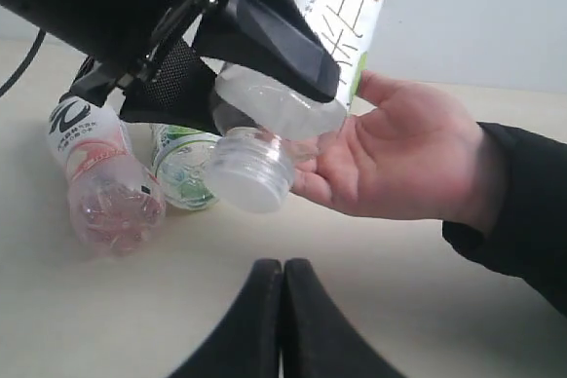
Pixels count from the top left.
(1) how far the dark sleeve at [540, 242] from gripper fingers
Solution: Close to 185 millimeters.
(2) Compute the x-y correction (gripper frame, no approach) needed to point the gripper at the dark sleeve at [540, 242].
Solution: The gripper should go 134 millimeters to the right and 53 millimeters down.
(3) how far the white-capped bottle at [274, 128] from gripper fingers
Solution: Close to 101 millimeters.
